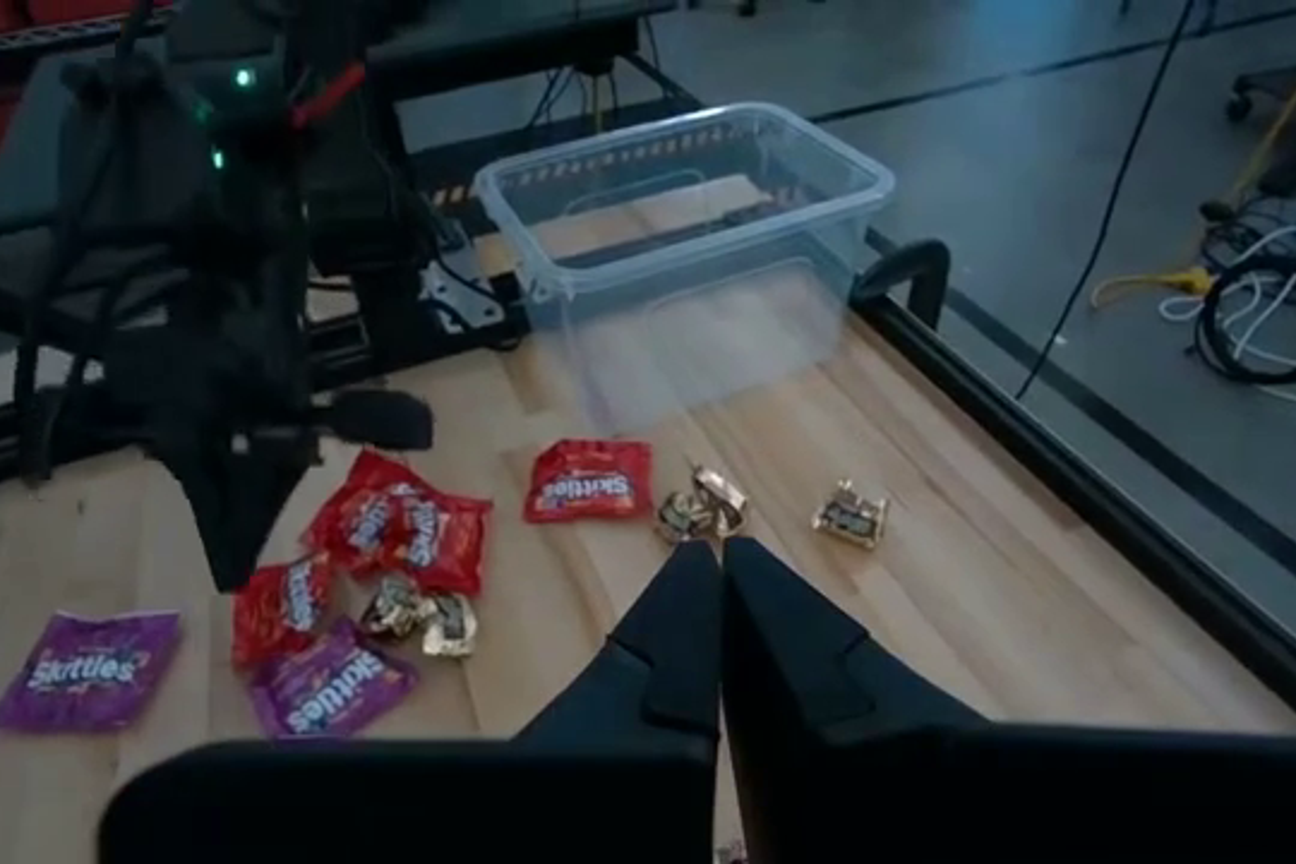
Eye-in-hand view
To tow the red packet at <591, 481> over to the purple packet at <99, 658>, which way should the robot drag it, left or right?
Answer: left
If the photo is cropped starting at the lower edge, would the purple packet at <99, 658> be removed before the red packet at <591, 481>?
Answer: yes
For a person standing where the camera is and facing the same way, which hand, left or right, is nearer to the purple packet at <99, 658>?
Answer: left
